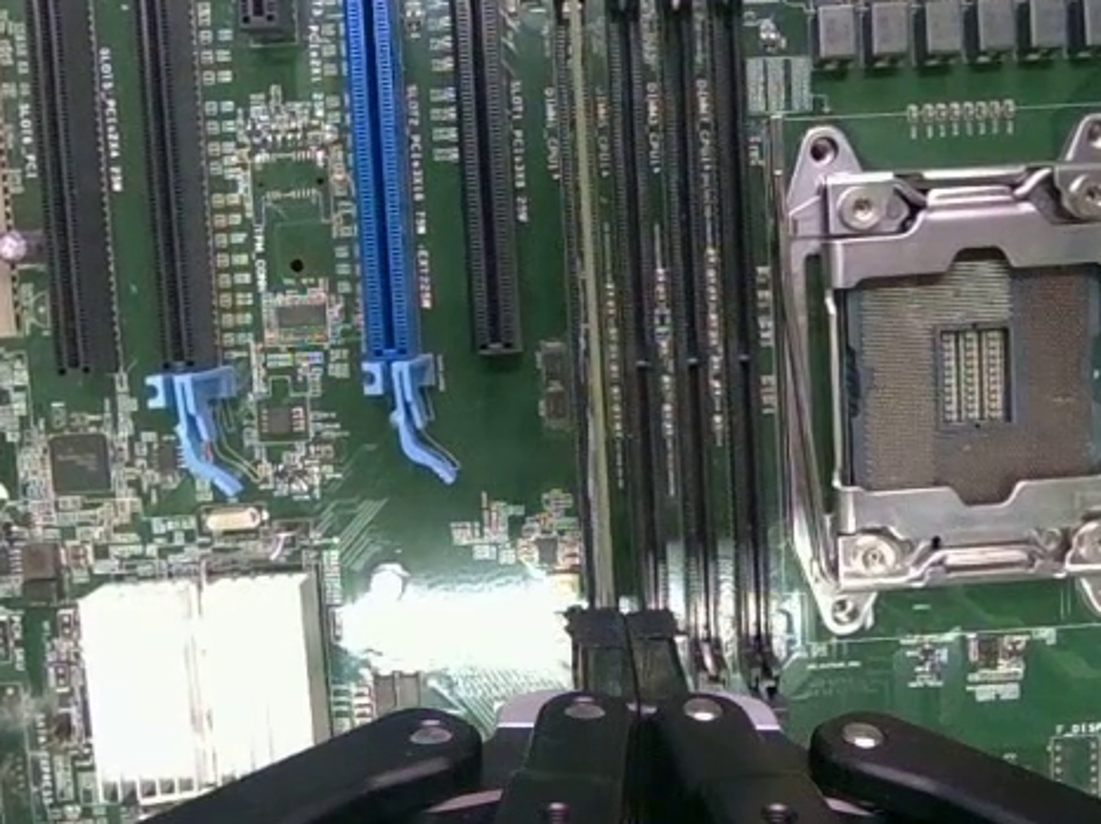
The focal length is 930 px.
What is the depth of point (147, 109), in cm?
18.2
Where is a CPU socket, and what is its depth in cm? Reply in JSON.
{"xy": [986, 430], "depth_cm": 18.6}
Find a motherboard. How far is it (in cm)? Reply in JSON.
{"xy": [426, 227], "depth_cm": 18.5}
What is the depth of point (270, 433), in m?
0.187
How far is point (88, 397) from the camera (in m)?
0.187
